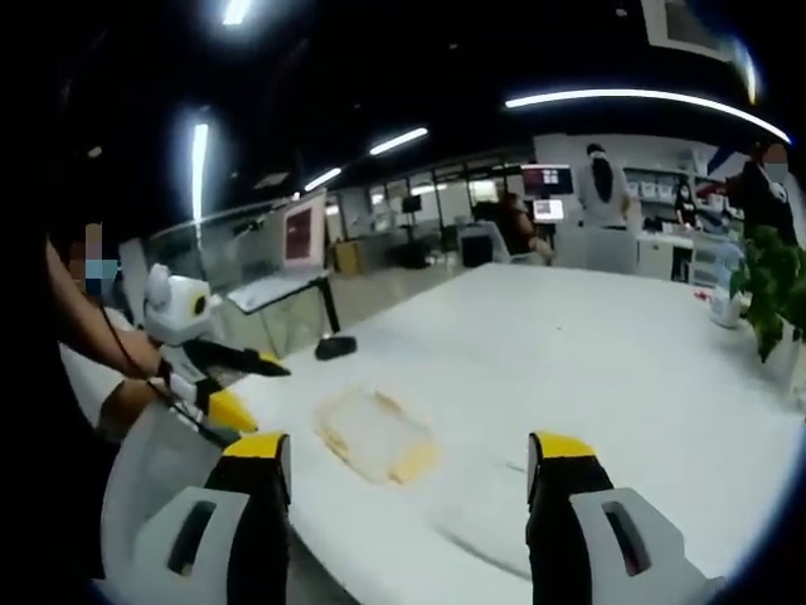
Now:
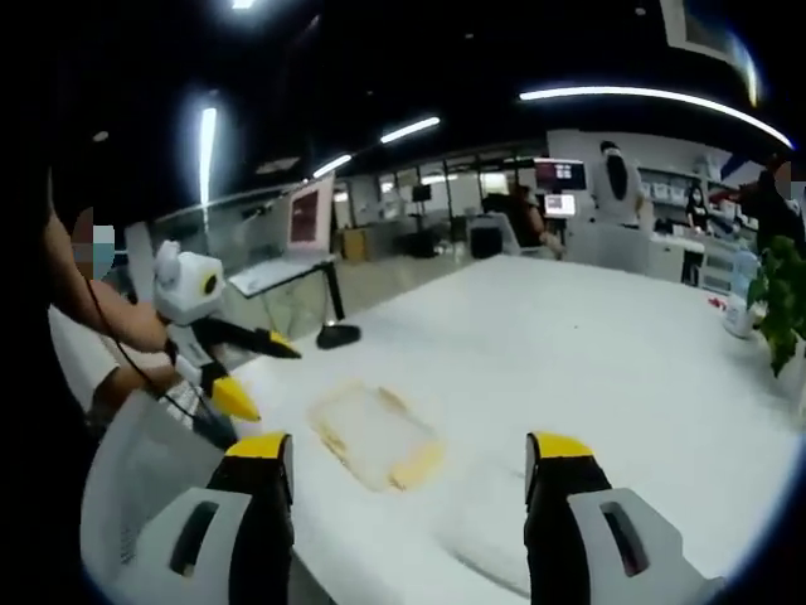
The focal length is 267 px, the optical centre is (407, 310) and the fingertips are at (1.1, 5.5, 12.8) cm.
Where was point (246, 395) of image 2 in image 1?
[243, 407]
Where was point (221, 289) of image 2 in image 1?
[211, 309]
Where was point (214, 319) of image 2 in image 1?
[204, 341]
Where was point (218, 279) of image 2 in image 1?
[207, 300]
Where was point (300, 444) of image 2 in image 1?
[300, 445]
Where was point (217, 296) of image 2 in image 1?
[206, 318]
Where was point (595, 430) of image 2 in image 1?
[585, 425]
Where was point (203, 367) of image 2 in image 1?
[197, 383]
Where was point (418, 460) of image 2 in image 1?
[414, 457]
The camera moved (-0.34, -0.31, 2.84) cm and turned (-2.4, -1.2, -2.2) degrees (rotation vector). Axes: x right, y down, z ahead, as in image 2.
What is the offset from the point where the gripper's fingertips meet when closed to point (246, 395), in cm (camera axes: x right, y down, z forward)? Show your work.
Same point in image 1: (243, 407)
Lens distortion: too large to triangulate
Estimated depth ≈ 19.7 cm
Right of the camera ≈ -14.3 cm
Down from the camera ≈ 7.5 cm
From the fingertips = (right, down, depth) − fingertips = (-14.3, 7.5, 19.7) − (1.1, 5.5, 12.8) = (-15.4, 2.0, 6.9) cm
Between the fingers? no
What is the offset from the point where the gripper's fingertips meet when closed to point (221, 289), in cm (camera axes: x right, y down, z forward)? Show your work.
Same point in image 1: (211, 309)
Lens distortion: too large to triangulate
Estimated depth ≈ 24.4 cm
Right of the camera ≈ -20.8 cm
Down from the camera ≈ -2.4 cm
From the fingertips = (right, down, depth) − fingertips = (-20.8, -2.4, 24.4) − (1.1, 5.5, 12.8) = (-21.9, -7.9, 11.6) cm
Between the fingers? no
